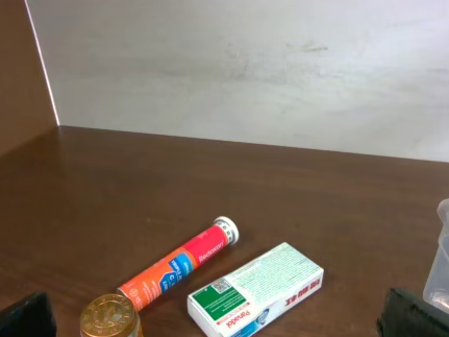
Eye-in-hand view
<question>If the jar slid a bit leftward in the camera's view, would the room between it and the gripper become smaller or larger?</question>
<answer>Larger.</answer>
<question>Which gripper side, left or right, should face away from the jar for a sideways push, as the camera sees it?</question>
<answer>Right.</answer>
